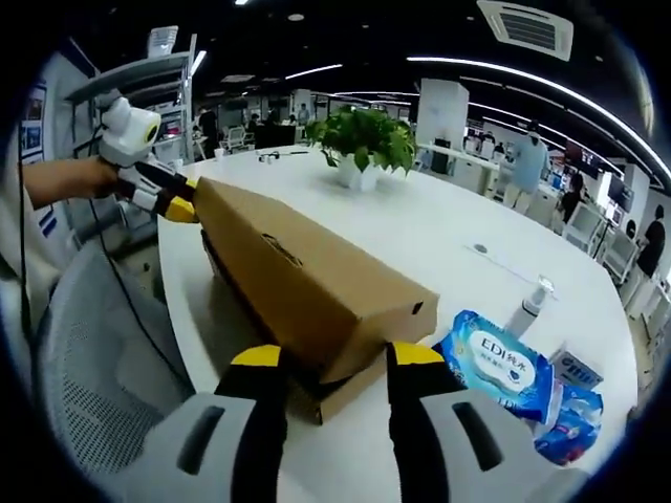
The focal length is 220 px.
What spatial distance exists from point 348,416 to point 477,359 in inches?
5.77

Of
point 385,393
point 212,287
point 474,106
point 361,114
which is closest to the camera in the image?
point 385,393

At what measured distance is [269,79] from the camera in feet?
15.940

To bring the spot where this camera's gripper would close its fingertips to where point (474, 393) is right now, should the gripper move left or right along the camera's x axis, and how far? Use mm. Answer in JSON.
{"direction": "right", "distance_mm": 37}

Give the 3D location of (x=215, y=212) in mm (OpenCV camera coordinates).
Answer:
(-110, -32, 177)

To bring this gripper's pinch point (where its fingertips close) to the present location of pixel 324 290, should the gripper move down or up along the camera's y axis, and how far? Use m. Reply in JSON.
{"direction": "up", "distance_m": 0.037}

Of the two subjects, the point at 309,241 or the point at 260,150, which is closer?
the point at 309,241

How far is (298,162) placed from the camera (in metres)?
1.087

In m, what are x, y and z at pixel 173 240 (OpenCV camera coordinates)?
(-0.386, -0.016, 0.420)

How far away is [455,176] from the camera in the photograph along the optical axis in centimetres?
272.5

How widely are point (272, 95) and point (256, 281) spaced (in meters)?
7.148

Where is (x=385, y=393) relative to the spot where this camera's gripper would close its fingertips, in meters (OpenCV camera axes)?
(0.041, 0.101, 0.068)

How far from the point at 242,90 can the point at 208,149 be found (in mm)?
2258

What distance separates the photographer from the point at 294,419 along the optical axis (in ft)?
0.544

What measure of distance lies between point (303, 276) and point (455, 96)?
5969 millimetres

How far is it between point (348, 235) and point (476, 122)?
7022mm

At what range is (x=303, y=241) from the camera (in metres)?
0.143

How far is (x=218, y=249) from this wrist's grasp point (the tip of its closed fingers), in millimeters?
124

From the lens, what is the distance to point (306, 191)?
70.4cm

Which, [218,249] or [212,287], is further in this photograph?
[212,287]

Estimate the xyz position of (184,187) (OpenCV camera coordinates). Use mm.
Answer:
(-218, -86, 253)

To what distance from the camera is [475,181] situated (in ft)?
8.250

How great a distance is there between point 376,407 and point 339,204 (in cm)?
51.8

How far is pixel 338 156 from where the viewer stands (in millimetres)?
699

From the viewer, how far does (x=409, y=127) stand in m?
0.623

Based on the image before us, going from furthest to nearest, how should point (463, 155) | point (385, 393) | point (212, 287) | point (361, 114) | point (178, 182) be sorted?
point (463, 155), point (361, 114), point (212, 287), point (178, 182), point (385, 393)

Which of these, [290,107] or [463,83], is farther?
[290,107]
